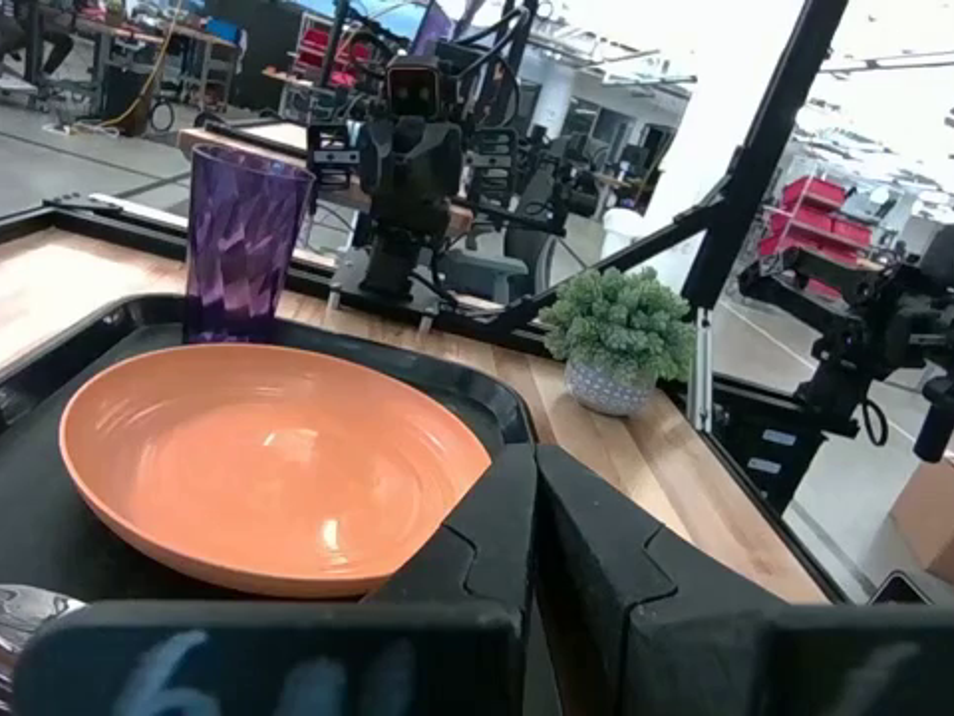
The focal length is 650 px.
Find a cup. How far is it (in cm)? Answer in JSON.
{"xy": [251, 189], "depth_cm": 46.5}
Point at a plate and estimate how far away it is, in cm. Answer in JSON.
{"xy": [273, 468], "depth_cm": 40.5}
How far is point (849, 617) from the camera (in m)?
0.04
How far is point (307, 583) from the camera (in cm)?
28.5
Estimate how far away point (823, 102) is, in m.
4.65
